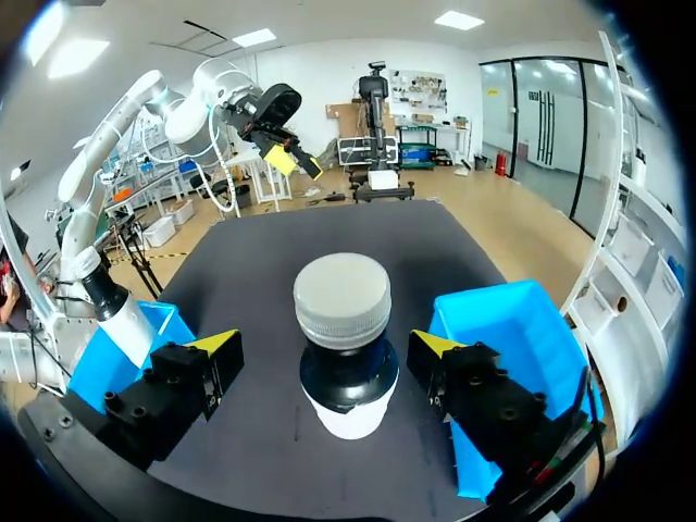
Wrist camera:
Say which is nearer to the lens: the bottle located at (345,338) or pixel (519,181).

The bottle located at (345,338)

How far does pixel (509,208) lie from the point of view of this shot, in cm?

Roughly 212.9 cm

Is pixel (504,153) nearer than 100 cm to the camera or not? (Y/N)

N

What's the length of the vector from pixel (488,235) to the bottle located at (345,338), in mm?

Roughly 2169 mm

